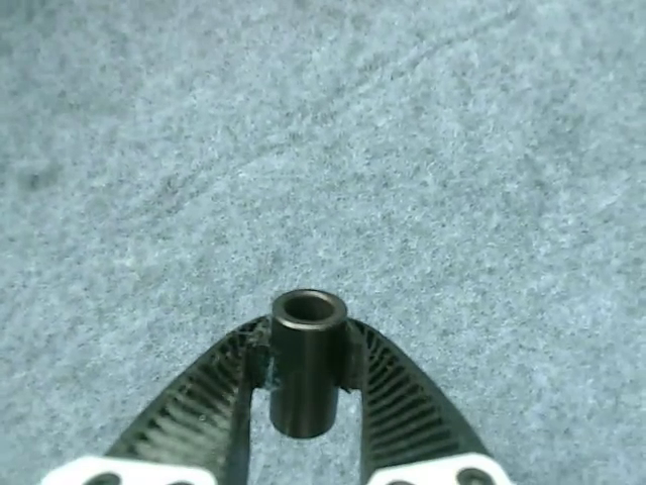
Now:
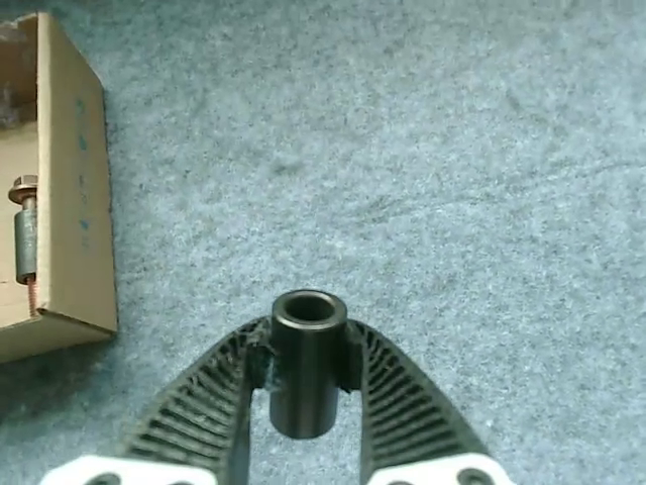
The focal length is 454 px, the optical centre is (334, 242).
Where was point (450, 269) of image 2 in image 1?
[272, 245]
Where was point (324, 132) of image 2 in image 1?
[72, 113]
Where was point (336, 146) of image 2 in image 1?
[93, 127]
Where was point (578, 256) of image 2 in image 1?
[412, 182]
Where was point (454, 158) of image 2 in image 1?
[242, 98]
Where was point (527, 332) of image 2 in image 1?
[374, 292]
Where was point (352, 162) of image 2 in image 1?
[119, 143]
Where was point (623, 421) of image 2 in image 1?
[494, 356]
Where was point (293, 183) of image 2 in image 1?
[55, 195]
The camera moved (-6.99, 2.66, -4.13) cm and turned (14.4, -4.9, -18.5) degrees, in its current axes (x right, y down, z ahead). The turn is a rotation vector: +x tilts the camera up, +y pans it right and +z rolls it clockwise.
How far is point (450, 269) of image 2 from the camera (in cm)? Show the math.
In image 1: (272, 245)
Lens distortion: small
With the camera's turn undone = (272, 245) rotated by (-14.4, 4.9, 18.5) degrees = (293, 345)
Parallax in x = 293 - 450 = -157 px
Pixels from centre = 293 - 334 = -41 px
Depth = (focal length * move right - pixels from centre * move ahead) / parallax = (454 * (-6.99) - (-41) * (-4.13)) / (-157) = (-3173.46 - 169.33) / (-157) = -3342.79 / (-157) = 21.3 cm
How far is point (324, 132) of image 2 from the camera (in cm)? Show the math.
In image 1: (72, 113)
Lens distortion: small
With the camera's turn undone = (72, 113) rotated by (-14.4, 4.9, 18.5) degrees = (165, 169)
Parallax in x = 165 - 324 = -159 px
Pixels from centre = 165 - 334 = -169 px
Depth = (focal length * move right - pixels from centre * move ahead) / parallax = (454 * (-6.99) - (-169) * (-4.13)) / (-159) = (-3173.46 - 697.97) / (-159) = -3871.43 / (-159) = 24.3 cm
